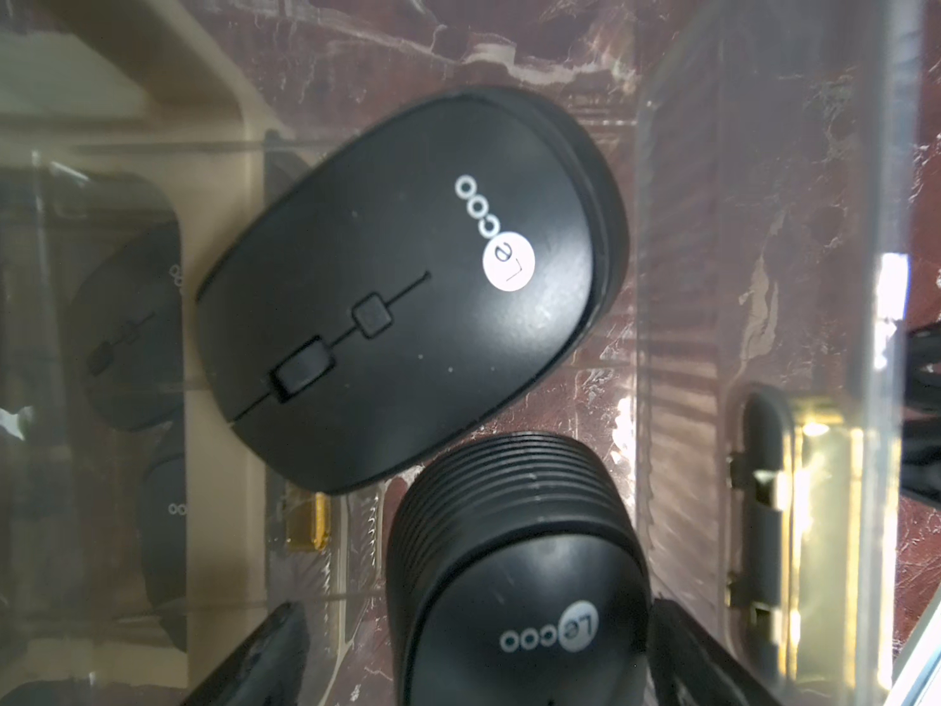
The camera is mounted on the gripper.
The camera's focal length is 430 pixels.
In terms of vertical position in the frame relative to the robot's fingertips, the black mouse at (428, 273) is further up.
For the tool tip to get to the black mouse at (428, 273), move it 0.9 cm left, 6.8 cm up and 1.7 cm forward.
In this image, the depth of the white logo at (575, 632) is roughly 9.1 cm.
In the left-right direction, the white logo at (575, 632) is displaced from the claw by 2.1 cm right.
